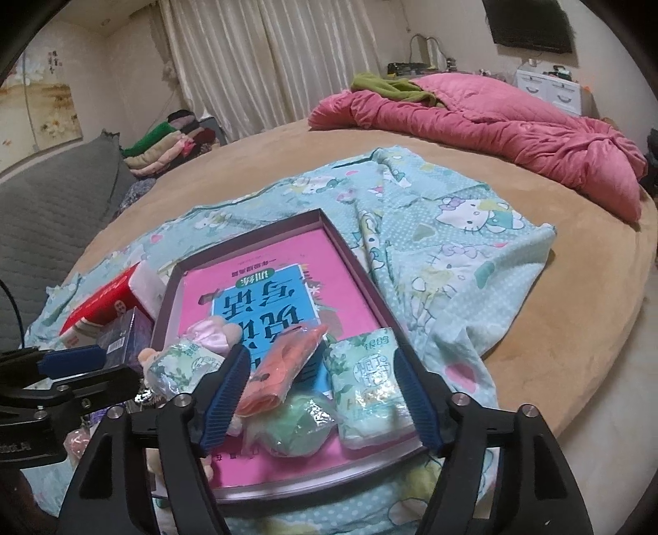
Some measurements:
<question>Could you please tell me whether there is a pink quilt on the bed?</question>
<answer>Yes, there is a pink quilt on the bed.</answer>
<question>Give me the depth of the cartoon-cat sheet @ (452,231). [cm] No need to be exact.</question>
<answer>28cm</answer>
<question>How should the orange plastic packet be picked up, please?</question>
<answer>Gently, without tearing the plastic</answer>
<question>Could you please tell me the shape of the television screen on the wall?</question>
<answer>Rectangular</answer>
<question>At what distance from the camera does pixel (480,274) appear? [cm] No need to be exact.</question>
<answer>20cm</answer>
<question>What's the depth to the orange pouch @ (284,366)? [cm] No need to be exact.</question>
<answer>14cm</answer>
